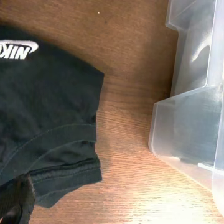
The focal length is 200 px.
Query: How far left/right must the TCP travel to sit in line with the black Nike shirt at column 8, row 112?
Result: 4.2 inches to the left.
Query: Along the line the hand is pointing, how far ahead of the fingertips does the black Nike shirt at column 8, row 112 lie?
Result: 3.3 inches.
